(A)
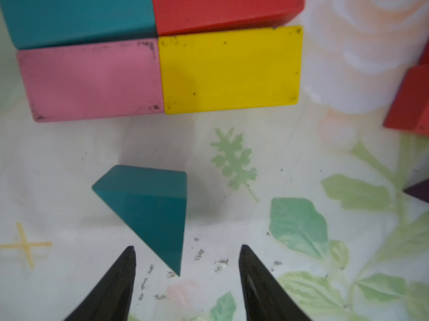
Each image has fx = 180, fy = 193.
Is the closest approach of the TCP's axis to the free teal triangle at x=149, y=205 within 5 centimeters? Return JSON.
{"result": true}
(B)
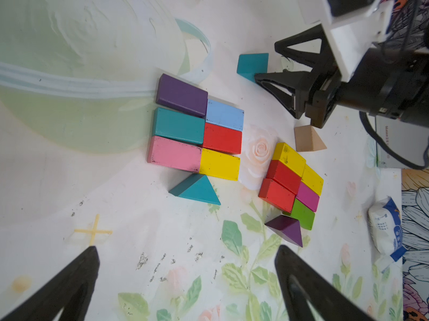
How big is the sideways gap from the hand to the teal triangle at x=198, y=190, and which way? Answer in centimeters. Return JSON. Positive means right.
{"right_cm": 1.0}
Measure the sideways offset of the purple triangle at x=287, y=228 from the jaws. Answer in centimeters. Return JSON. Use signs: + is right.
{"right_cm": 14.1}
